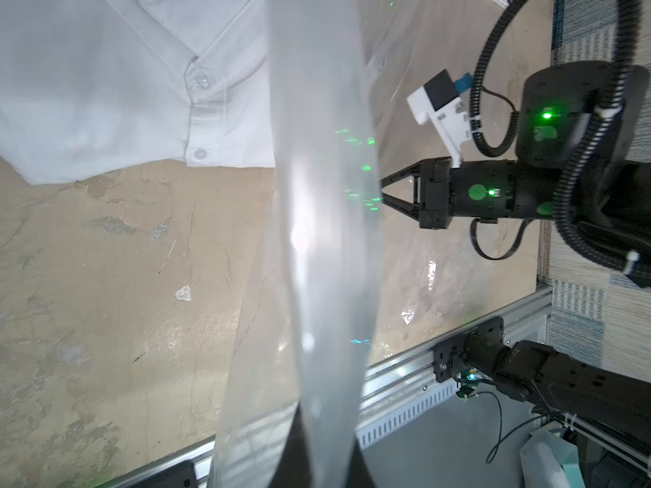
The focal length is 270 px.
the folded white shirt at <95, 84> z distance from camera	21 cm
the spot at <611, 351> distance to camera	58 cm
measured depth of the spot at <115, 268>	28 cm
